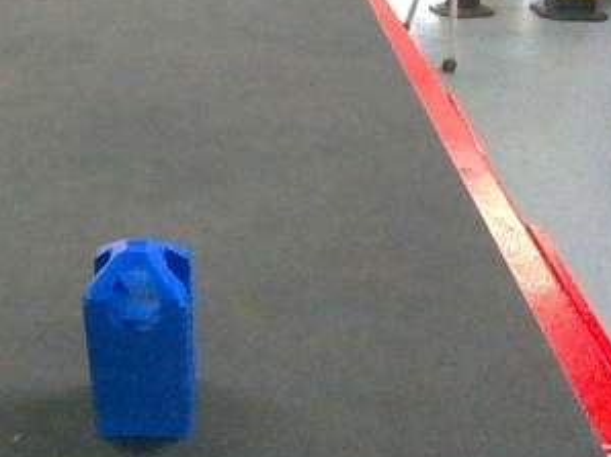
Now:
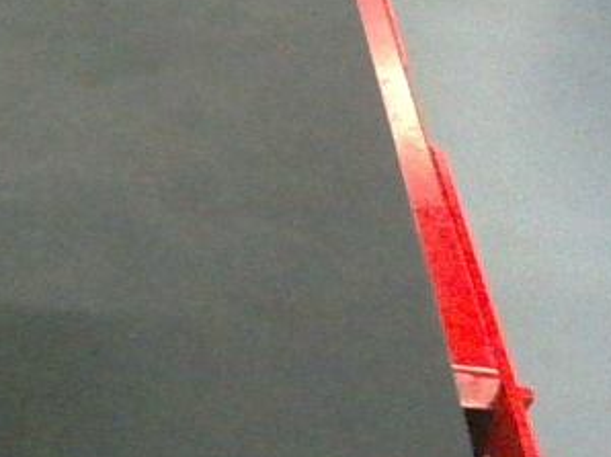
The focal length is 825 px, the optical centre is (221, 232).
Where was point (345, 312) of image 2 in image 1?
[463, 396]
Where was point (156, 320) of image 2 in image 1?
[249, 423]
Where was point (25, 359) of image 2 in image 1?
out of view
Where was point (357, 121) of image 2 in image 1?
[441, 209]
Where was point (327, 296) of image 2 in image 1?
[438, 381]
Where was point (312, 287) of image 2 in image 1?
[420, 374]
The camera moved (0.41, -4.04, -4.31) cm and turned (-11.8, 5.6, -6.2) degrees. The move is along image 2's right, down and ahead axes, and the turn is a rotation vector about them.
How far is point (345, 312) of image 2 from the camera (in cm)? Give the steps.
In image 1: (463, 396)
Lens distortion: small
Corrected for the turn = (463, 396) rotated by (11.8, -5.6, 6.2) degrees = (364, 242)
Disparity in y = 242 − 312 = -70 px
Pixels from centre = 242 − 232 = 10 px
Depth = (focal length × move down − pixels from centre × move ahead) / disparity = (825 × (-4.04) − 10 × (-4.31)) / (-70) = (-3333 − (-43.1)) / (-70) = -3289.9 / (-70) = 47.0 cm
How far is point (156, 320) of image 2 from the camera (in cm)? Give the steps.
In image 1: (249, 423)
Lens distortion: small
Corrected for the turn = (249, 423) rotated by (11.8, -5.6, 6.2) degrees = (157, 248)
Disparity in y = 248 − 320 = -72 px
Pixels from centre = 248 − 232 = 16 px
Depth = (focal length × move down − pixels from centre × move ahead) / disparity = (825 × (-4.04) − 16 × (-4.31)) / (-72) = (-3333 − (-68.96)) / (-72) = -3264.04 / (-72) = 45.3 cm
